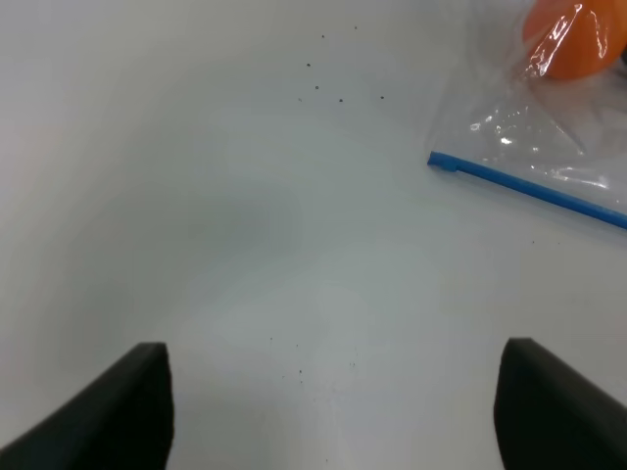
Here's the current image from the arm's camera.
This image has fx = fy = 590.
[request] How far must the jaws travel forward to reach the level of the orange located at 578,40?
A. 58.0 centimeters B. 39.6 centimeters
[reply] B.
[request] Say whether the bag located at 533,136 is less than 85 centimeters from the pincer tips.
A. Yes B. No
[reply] A.
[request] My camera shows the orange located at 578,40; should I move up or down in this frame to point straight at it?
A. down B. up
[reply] B.
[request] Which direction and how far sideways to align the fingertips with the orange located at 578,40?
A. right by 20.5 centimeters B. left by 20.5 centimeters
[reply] A.
